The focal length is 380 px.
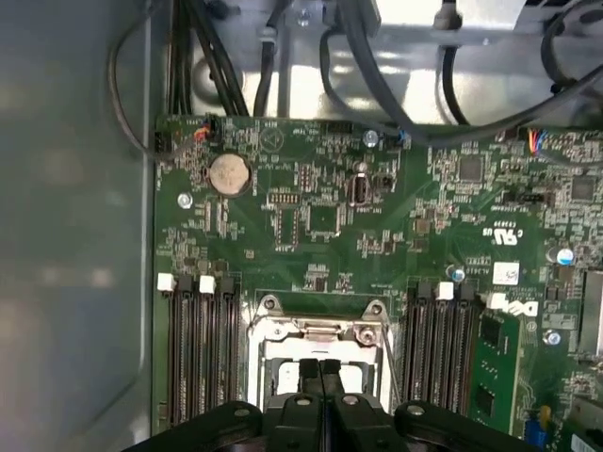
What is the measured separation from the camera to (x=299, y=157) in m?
0.19

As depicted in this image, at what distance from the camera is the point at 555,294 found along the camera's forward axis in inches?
7.56

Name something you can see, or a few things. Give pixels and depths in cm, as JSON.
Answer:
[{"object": "coin cell battery", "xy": [229, 174], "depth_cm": 18.7}, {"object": "green motherboard", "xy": [321, 217], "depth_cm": 19.4}]

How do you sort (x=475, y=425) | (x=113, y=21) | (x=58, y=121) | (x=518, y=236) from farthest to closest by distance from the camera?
(x=518, y=236) > (x=113, y=21) > (x=58, y=121) > (x=475, y=425)

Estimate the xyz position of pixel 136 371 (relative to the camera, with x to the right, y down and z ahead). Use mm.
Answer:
(-83, 72, 189)

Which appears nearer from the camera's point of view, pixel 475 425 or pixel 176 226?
pixel 475 425

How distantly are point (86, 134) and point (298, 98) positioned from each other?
0.357ft

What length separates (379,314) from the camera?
7.66 inches

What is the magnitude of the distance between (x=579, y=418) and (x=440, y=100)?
0.17m

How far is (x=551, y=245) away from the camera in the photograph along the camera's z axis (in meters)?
0.19

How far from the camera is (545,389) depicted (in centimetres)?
19.6

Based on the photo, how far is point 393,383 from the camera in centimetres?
19.6

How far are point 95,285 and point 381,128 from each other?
0.15m

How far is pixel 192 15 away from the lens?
19.5cm

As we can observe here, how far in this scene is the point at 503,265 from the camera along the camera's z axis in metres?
0.19

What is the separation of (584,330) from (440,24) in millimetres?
174

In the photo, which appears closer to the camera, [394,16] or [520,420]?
[394,16]

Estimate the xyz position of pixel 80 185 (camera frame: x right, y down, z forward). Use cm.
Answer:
(-8.0, -1.6, 13.5)
